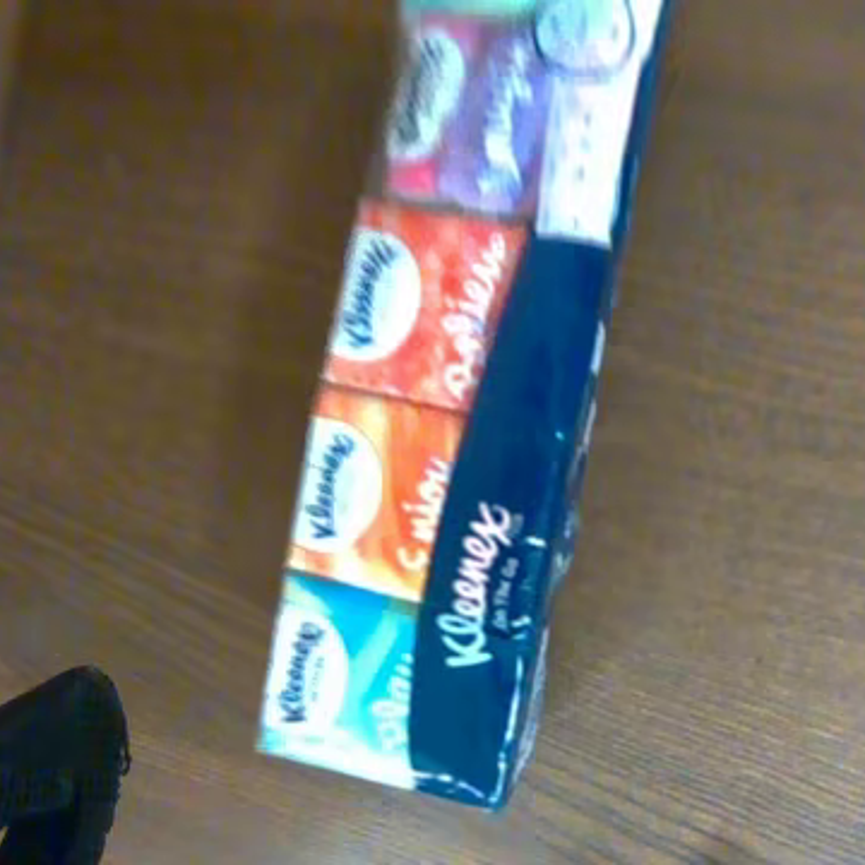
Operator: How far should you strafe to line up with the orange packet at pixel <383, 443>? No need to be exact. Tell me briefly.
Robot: Something like 4 cm left.
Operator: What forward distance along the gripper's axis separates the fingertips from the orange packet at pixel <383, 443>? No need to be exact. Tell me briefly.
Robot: 12 cm or so.
